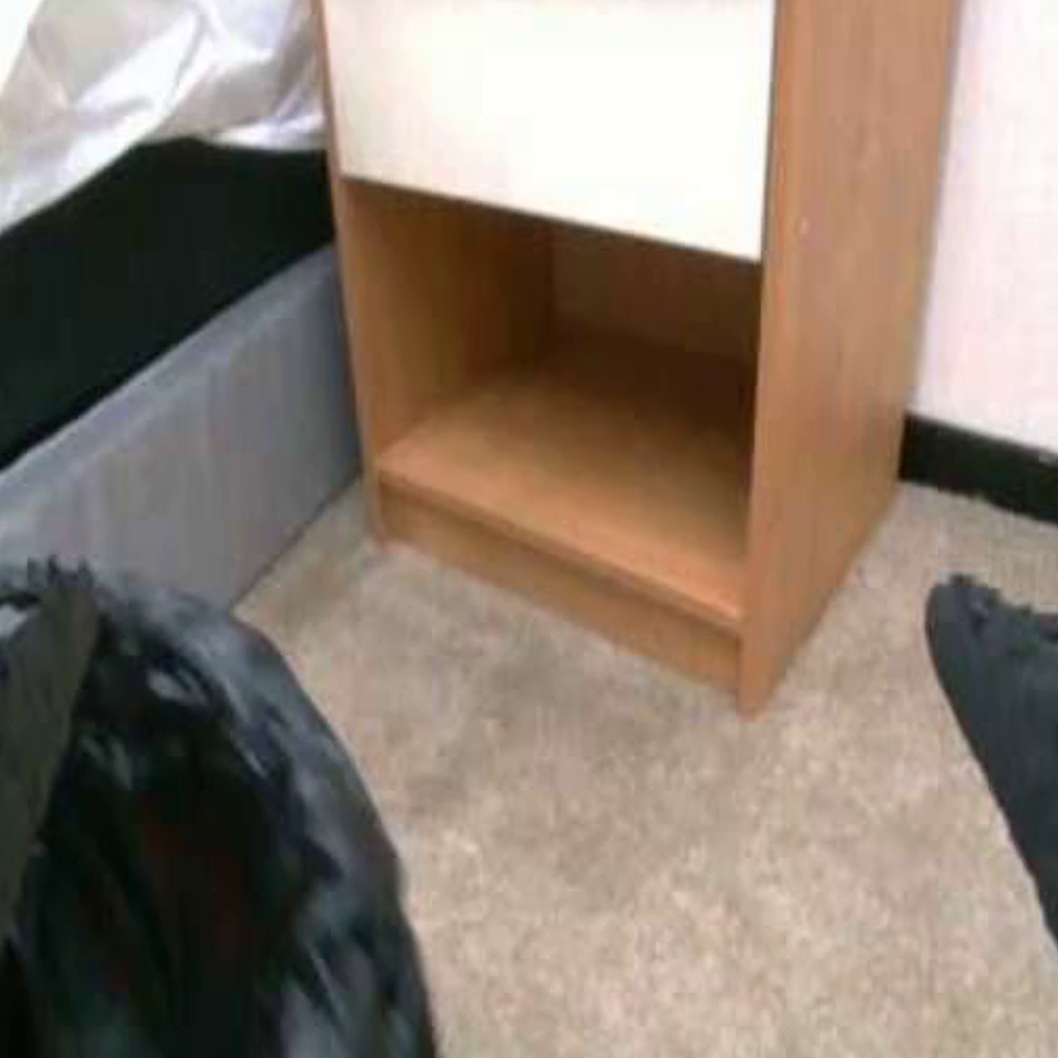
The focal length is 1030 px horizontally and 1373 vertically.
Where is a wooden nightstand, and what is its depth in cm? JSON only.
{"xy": [639, 95], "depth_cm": 63.8}
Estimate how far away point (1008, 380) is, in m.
0.889
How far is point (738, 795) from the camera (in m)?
0.741
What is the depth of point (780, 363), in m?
0.667
